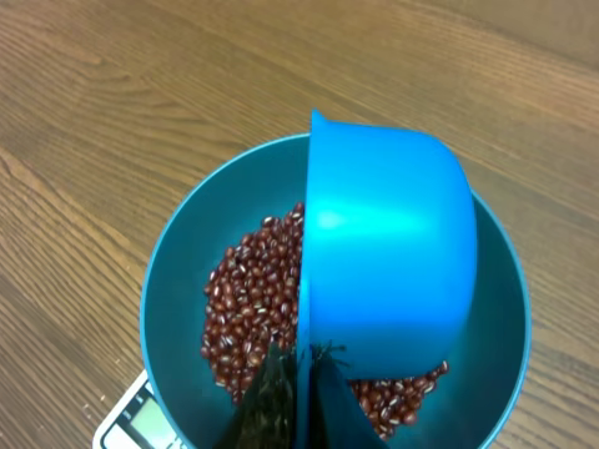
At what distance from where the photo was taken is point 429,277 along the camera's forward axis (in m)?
0.097

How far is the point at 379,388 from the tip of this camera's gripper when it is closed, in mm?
124

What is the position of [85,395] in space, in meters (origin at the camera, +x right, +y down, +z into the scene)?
(-0.136, 0.109, 0.258)

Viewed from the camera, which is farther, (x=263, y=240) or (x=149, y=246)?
(x=149, y=246)

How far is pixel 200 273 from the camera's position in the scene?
22.2 centimetres

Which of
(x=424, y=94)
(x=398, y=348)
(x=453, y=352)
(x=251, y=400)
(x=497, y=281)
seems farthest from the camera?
(x=424, y=94)

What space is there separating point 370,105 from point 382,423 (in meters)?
0.259

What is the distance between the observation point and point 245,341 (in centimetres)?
21.4

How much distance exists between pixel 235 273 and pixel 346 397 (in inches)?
6.54

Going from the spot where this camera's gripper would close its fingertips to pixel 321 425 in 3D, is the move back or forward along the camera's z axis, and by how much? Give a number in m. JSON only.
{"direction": "back", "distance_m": 0.032}

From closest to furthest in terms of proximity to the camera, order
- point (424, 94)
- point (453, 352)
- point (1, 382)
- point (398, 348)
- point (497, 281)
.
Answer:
1. point (398, 348)
2. point (497, 281)
3. point (453, 352)
4. point (1, 382)
5. point (424, 94)

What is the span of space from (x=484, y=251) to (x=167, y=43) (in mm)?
361

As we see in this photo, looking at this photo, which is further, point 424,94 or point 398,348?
point 424,94

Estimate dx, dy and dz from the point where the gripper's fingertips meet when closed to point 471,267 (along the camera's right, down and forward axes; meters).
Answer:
(0.042, -0.023, 0.007)

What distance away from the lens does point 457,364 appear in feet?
0.666

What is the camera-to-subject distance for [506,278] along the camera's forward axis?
18.1 cm

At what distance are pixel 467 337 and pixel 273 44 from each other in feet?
1.061

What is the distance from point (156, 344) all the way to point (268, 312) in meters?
0.064

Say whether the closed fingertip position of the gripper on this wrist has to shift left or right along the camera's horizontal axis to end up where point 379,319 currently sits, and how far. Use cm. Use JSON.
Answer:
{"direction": "right", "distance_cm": 1.8}

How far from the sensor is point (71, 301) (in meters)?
0.287

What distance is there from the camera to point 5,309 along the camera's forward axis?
0.940ft

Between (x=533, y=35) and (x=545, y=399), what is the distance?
12.92 inches

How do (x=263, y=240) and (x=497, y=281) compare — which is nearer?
(x=497, y=281)

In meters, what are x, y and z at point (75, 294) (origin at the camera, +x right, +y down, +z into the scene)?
(-0.158, 0.050, 0.289)

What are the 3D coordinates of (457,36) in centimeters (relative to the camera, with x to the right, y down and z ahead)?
(15.5, -18.5, 39.2)

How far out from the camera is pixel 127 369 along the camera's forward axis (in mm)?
264

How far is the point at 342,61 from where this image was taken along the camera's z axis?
38.2 cm
